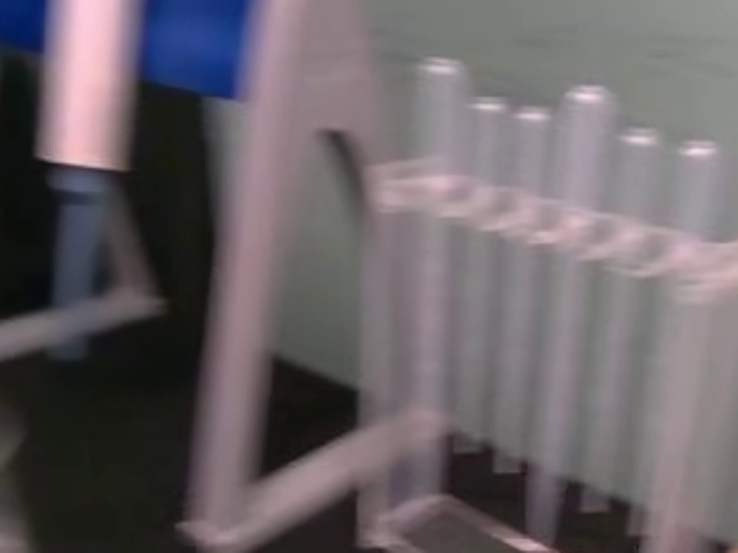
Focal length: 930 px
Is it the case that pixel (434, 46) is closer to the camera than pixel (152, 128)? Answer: yes
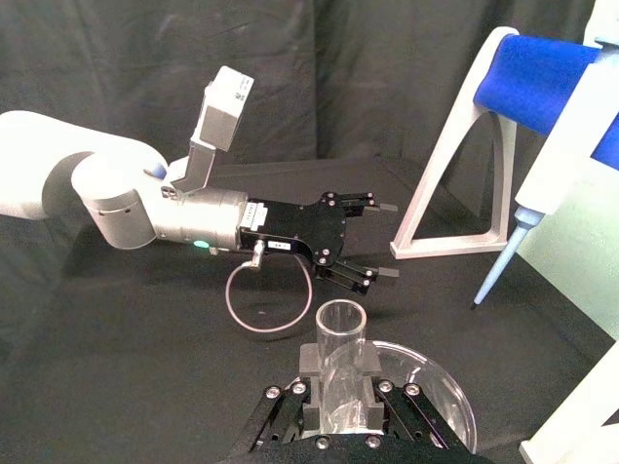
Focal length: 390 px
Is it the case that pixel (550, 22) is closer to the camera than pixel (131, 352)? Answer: no
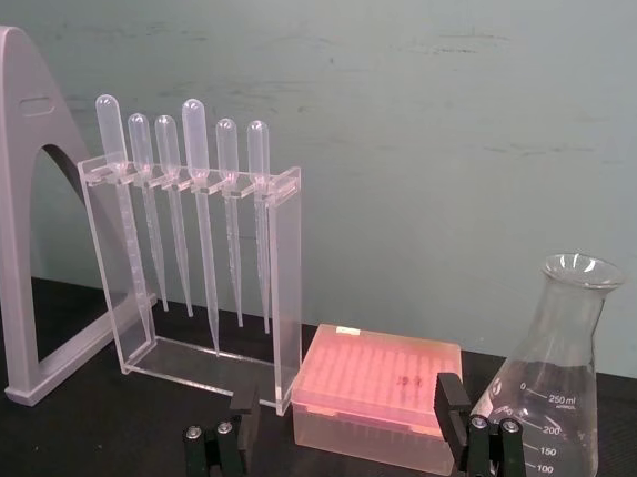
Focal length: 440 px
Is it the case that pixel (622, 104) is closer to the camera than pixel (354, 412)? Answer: no
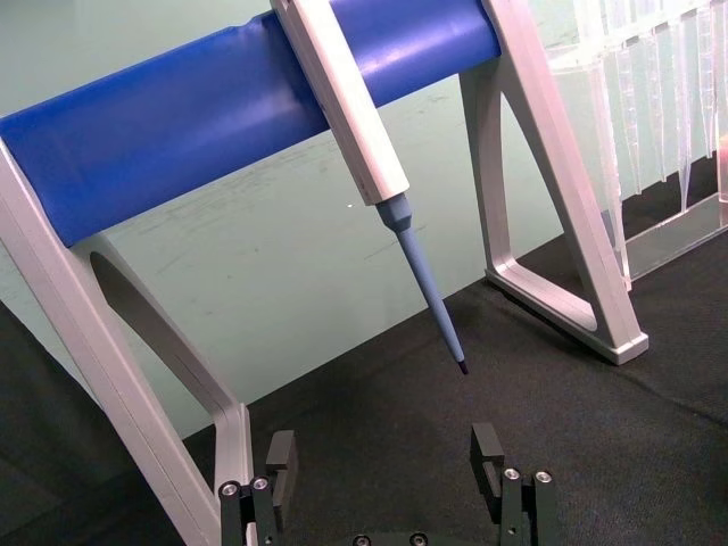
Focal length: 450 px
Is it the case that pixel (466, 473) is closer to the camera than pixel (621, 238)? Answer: yes
